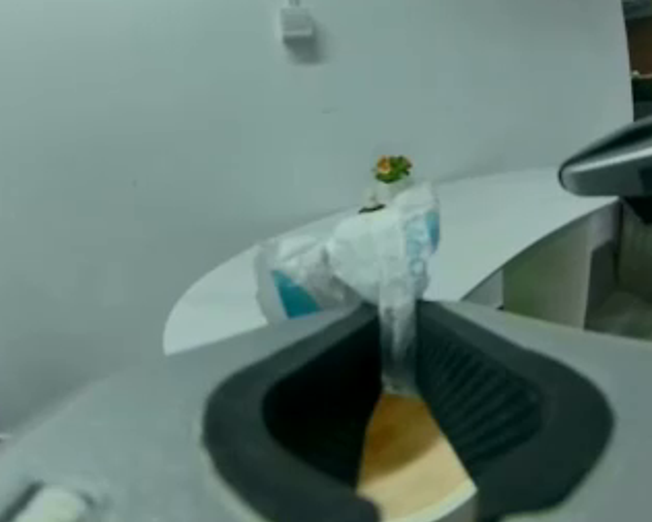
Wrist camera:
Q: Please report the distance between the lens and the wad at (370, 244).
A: 10.7 centimetres.
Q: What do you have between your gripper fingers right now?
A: A crumpled white and blue plastic wrapper or bag.
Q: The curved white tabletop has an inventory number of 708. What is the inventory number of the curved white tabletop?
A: The curved white tabletop's inventory number is 708.
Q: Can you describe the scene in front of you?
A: Two dark gripper fingers are in the foreground, with a crumpled, whitish plastic item with blue patches between their tips. Behind it are a white curved surface and a small plant with orange and green colouring, set against a plain pale wall. A small white fixture is mounted on the wall near the top, and some open shelving or compartments are visible on the right.
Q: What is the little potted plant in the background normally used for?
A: Decoration.
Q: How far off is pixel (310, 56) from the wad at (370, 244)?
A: 84.8 centimetres.
